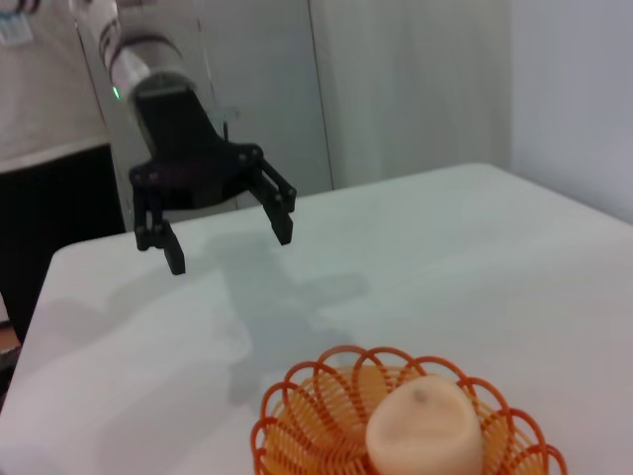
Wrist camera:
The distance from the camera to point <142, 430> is 16.5 in.
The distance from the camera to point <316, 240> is 27.5 in.
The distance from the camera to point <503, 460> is 12.0 in.
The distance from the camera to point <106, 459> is 15.6 in.
